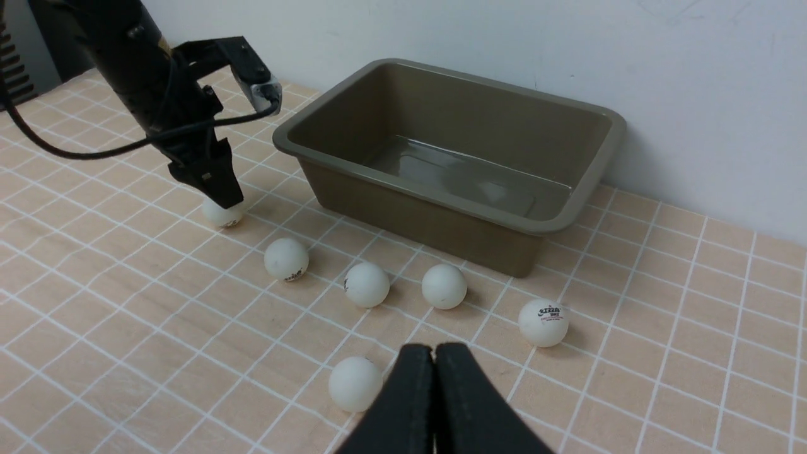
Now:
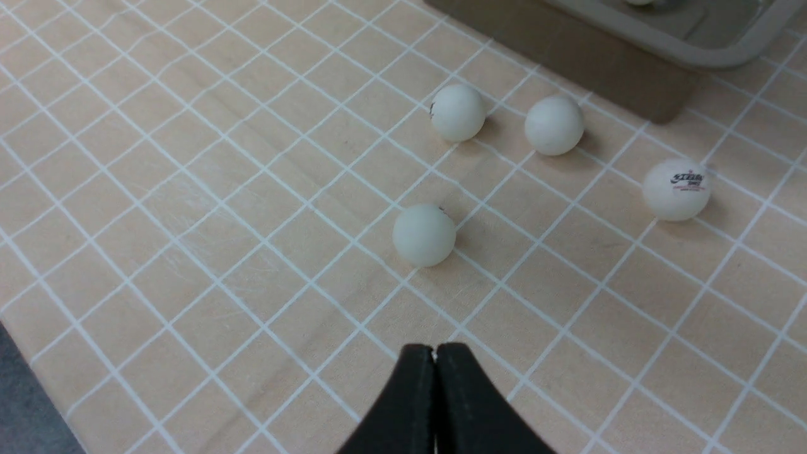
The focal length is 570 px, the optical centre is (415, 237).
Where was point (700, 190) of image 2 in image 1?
[560, 319]
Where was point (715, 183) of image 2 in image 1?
[570, 315]
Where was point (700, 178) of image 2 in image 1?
[557, 310]
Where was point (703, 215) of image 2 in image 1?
[568, 340]
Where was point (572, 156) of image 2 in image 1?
[462, 308]
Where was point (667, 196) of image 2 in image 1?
[538, 326]
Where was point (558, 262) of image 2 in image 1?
hidden
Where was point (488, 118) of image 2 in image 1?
[391, 287]
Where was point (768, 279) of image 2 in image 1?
[624, 380]
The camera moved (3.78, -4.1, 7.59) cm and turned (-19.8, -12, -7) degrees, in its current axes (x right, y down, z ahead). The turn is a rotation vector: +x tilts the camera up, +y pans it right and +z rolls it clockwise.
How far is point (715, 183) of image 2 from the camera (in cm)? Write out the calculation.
In image 1: (570, 315)
Lens distortion: small
Without the rotation = (570, 315) rotated by (19.8, 12, 7) degrees = (711, 142)
Parallax in y = 142 − 183 = -41 px
Pixels from centre = 142 − 237 = -95 px
Depth = (focal length × move down − pixels from centre × move ahead) ÷ parallax = (570 × (-4.1) − (-95) × 7.59) ÷ (-41) = (-2337 − (-721.05)) ÷ (-41) = -1615.95 ÷ (-41) = 39.4 cm
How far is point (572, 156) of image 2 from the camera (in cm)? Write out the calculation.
In image 1: (462, 308)
Lens distortion: small
Without the rotation = (462, 308) rotated by (19.8, 12, 7) degrees = (592, 120)
Parallax in y = 120 − 156 = -36 px
Pixels from centre = 120 − 237 = -117 px
Depth = (focal length × move down − pixels from centre × move ahead) ÷ parallax = (570 × (-4.1) − (-117) × 7.59) ÷ (-36) = (-2337 − (-888.03)) ÷ (-36) = -1448.97 ÷ (-36) = 40.2 cm
